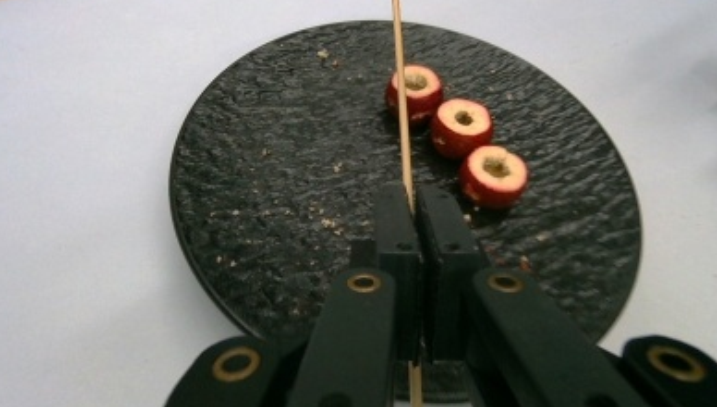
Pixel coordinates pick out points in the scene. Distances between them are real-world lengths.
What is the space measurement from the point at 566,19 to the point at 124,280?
0.345 meters

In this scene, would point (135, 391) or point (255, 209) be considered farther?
point (255, 209)

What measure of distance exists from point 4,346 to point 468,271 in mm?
165

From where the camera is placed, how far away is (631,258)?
0.531 feet

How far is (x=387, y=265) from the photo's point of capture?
0.257 feet

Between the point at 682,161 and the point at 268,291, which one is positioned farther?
the point at 682,161

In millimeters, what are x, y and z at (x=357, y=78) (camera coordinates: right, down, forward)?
(0, -70, 223)

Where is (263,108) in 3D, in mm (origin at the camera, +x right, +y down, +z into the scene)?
(-47, -47, 199)

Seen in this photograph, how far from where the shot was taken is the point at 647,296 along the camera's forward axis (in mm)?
177

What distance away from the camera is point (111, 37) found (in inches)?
9.62

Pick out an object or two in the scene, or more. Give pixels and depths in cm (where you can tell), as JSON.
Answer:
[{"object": "rings", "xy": [461, 121]}, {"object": "plate", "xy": [274, 187], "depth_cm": 17.7}, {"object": "skewer", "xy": [400, 86]}]

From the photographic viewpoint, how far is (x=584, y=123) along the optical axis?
0.206m

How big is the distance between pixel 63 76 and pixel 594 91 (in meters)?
0.322

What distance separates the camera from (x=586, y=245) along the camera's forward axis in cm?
17.0

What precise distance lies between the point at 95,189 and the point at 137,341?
7.7 centimetres

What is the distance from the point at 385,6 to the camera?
29.2 centimetres

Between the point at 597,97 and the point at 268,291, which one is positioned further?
the point at 597,97

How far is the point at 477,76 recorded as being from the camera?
0.748 ft
